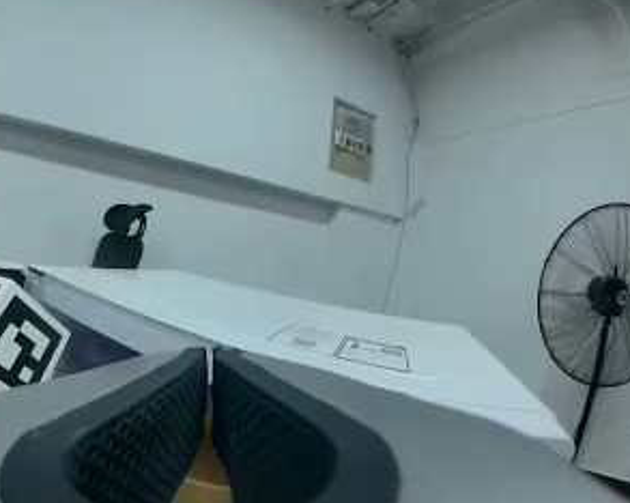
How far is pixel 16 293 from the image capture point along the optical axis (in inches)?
5.84

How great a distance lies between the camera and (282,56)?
1887 millimetres

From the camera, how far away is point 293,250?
223.4 centimetres

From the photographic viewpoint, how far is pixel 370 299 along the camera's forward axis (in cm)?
265.2

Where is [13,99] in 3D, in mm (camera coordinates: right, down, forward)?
(-1371, -667, 956)

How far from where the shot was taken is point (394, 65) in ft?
8.598

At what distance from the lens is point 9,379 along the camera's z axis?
5.45 inches

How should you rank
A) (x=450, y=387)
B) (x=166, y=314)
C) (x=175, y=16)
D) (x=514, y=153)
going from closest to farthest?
(x=450, y=387), (x=166, y=314), (x=175, y=16), (x=514, y=153)

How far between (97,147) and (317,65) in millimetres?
1583

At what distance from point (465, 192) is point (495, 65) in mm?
975

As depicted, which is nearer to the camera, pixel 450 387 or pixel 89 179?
pixel 450 387

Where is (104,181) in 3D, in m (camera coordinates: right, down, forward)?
(-1.085, -0.337, 1.413)

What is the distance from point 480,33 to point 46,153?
315.8 centimetres

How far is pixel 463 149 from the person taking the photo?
242.0 cm

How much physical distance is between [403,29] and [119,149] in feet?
8.196

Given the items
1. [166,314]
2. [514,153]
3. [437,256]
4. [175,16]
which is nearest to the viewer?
[166,314]

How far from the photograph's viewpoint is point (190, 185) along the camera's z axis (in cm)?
172.4

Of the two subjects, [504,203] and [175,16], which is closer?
[175,16]

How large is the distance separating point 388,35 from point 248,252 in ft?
7.289

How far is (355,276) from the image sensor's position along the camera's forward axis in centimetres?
253.8

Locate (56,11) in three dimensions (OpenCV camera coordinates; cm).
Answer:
(-124.3, -119.4, 98.3)

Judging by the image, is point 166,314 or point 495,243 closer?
point 166,314

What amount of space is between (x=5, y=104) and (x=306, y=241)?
1.999 metres
